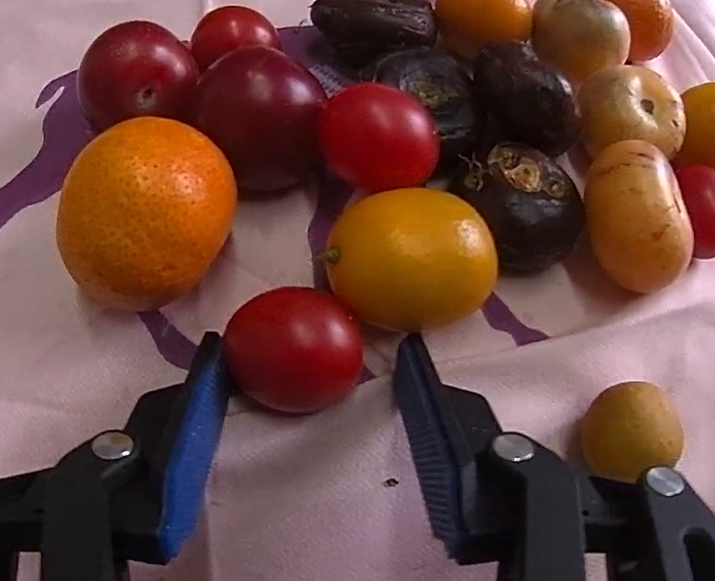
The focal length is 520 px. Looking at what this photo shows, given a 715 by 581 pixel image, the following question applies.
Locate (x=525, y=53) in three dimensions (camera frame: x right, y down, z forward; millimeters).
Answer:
(53, -70, 141)

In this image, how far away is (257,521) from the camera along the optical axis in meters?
0.112

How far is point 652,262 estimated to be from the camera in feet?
0.412

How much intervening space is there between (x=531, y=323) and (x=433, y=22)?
0.107 metres

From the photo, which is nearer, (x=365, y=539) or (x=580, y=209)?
(x=365, y=539)

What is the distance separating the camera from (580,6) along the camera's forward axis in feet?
0.503

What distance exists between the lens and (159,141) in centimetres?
10.5

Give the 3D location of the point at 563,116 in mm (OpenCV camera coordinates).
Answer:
(63, -50, 141)

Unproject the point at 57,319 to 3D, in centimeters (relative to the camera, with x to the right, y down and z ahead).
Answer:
(-8.2, 1.0, 12.6)

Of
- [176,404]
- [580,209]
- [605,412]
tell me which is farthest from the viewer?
[580,209]

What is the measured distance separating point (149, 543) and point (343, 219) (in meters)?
0.082

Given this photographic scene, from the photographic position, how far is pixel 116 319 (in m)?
0.129

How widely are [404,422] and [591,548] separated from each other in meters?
0.055

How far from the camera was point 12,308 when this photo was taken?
0.125m

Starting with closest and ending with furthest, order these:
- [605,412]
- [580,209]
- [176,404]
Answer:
[176,404] < [605,412] < [580,209]

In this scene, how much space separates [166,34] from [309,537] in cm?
14.1

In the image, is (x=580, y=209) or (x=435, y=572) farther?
(x=580, y=209)

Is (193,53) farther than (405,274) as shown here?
Yes

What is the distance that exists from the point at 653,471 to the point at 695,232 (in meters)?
0.101

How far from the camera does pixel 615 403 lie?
115 millimetres

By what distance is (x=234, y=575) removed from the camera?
0.106 metres

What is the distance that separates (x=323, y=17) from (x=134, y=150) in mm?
94

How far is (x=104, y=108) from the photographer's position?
127 millimetres
